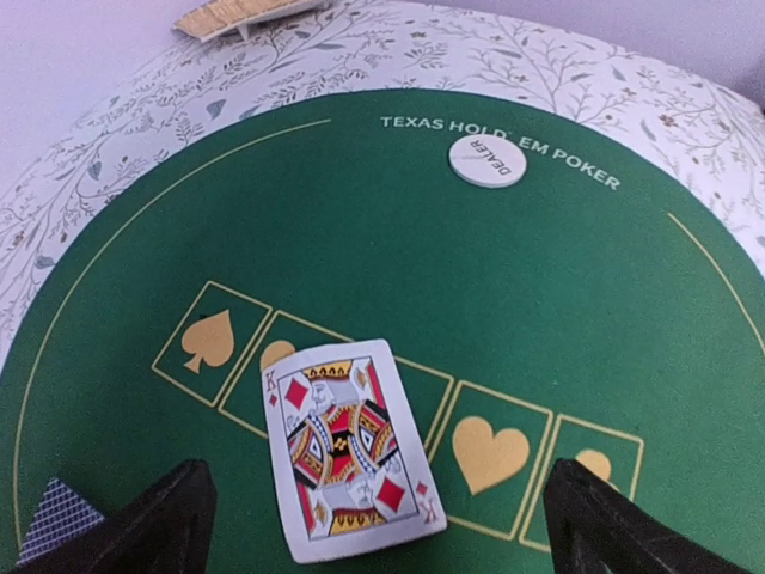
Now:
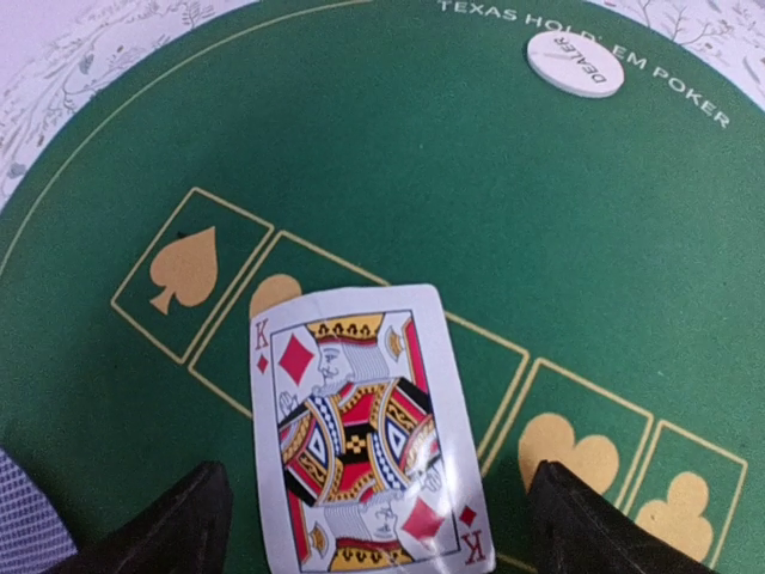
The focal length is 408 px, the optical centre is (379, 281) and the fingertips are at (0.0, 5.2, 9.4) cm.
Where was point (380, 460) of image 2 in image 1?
[357, 453]
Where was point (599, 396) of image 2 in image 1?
[508, 402]
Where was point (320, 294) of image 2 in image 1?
[309, 350]
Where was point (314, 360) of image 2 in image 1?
[309, 392]
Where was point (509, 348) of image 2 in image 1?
[439, 376]
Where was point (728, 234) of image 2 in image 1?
[612, 276]
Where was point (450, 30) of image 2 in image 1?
[389, 144]
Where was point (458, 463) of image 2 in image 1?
[411, 453]
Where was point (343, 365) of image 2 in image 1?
[328, 394]
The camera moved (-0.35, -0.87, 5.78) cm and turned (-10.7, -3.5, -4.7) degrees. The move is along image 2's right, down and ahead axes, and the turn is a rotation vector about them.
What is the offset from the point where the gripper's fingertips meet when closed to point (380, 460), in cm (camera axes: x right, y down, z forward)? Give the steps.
Match in image 1: (357, 453)
Lens distortion: small
Corrected for the turn = (357, 453) rotated by (10.7, 3.5, 4.7) degrees = (372, 367)
Parallax in y = 367 − 460 = -93 px
Pixels from centre = 367 − 281 = 86 px
Depth = (focal length × move down − pixels from centre × move ahead) / parallax = (408 × (-0.87) − 86 × 5.78) / (-93) = (-354.96 − 497.08) / (-93) = -852.04 / (-93) = 9.2 cm
Right of the camera ≈ 0.0 cm
Down from the camera ≈ 4.3 cm
From the fingertips = (right, down, depth) − fingertips = (0.0, 4.3, 9.2) − (0.0, 5.2, 9.4) = (0.0, -0.9, -0.2) cm
Would the fingertips close on that exact spot? yes
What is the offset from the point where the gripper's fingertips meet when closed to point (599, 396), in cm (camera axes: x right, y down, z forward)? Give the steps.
Match in image 1: (508, 402)
Lens distortion: too large to triangulate
Estimated depth ≈ 10.2 cm
Right of the camera ≈ 6.3 cm
Down from the camera ≈ 3.3 cm
From the fingertips = (right, down, depth) − fingertips = (6.3, 3.3, 10.2) − (0.0, 5.2, 9.4) = (6.3, -1.9, 0.8) cm
Would the fingertips close on that exact spot? no
